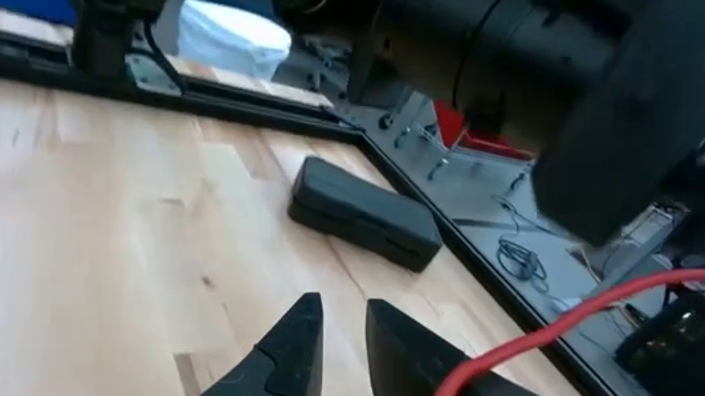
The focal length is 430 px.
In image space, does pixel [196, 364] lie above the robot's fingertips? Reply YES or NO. NO
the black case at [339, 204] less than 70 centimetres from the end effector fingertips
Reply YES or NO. YES
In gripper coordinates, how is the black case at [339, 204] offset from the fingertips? right 2.1 centimetres; down 5.7 centimetres; forward 30.2 centimetres
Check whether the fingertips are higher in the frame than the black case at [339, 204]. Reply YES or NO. NO
